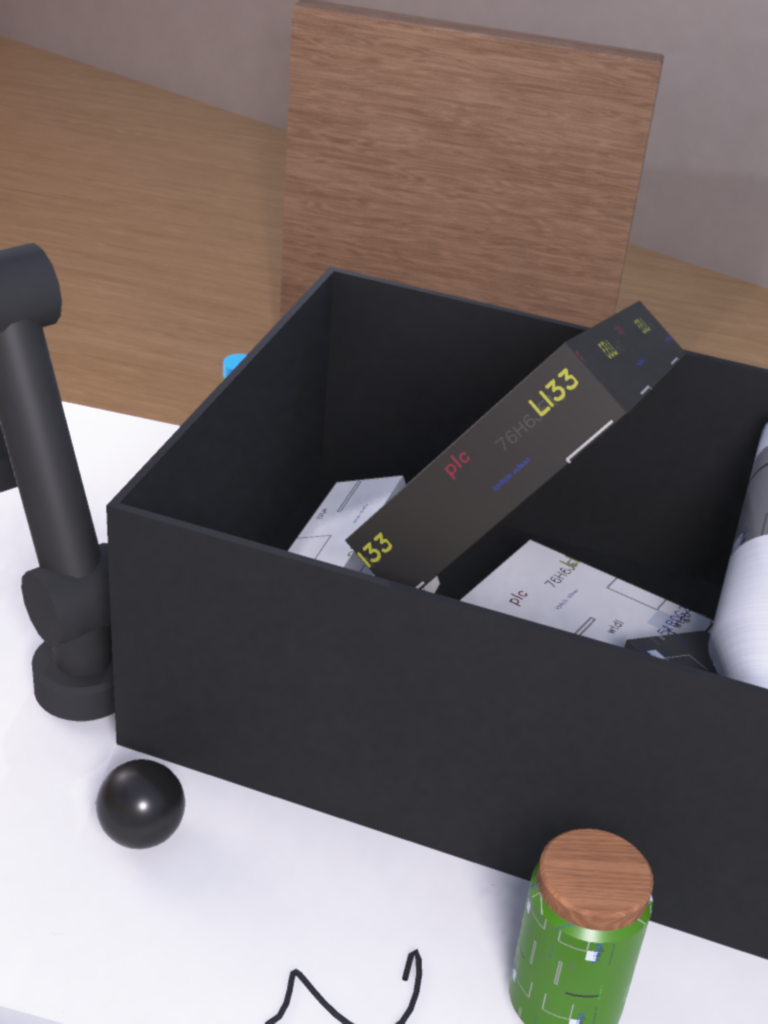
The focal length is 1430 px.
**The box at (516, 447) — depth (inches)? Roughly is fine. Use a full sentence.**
The range from the camera to the box at (516, 447) is 35 inches.

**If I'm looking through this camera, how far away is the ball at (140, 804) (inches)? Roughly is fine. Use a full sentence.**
The camera sees the ball at (140, 804) at a depth of 38 inches.

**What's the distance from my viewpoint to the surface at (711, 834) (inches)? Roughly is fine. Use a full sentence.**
The camera is separated from the surface at (711, 834) by 36 inches.

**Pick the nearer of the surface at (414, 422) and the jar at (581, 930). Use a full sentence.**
Between the surface at (414, 422) and the jar at (581, 930), the lens is nearest to the jar at (581, 930).

